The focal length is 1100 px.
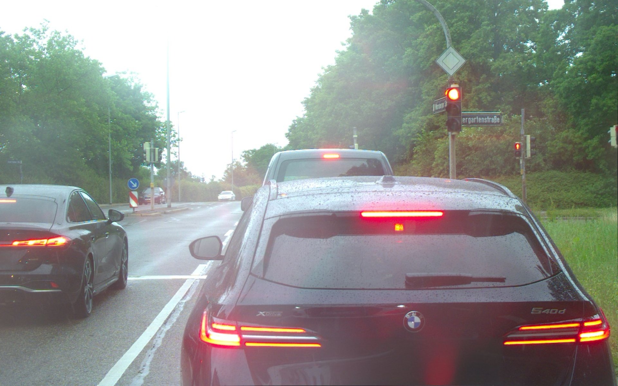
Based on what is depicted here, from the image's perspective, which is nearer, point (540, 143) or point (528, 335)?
point (528, 335)

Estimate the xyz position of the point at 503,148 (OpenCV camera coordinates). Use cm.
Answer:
(890, -183, 4995)

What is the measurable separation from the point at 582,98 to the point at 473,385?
4961cm

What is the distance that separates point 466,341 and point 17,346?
7.21 metres

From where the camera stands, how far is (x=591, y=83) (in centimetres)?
4813

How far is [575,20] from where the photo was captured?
5154 centimetres

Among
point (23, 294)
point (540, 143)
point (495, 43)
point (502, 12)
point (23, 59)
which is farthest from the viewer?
point (23, 59)

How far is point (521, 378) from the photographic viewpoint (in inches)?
166

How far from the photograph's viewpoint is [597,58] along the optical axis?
48381mm

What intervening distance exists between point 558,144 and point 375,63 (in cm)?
1945

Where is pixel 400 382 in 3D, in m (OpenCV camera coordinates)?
(0.35, 0.72, 4.13)

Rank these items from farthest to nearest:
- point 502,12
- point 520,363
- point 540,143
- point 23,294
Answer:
point 502,12, point 540,143, point 23,294, point 520,363

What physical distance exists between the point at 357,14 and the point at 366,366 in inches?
2754

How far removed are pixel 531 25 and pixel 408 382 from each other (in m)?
56.6

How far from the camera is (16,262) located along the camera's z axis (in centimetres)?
1100

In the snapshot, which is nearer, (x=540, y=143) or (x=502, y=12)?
(x=540, y=143)

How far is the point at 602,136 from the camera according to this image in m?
49.5

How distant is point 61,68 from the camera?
79927mm

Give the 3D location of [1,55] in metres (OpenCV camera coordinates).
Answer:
(-20.64, -8.98, 74.51)

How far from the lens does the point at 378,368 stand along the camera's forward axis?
4168 millimetres

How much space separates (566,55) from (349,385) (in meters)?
51.1

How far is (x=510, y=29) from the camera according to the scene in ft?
194

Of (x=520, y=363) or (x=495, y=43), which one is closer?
(x=520, y=363)
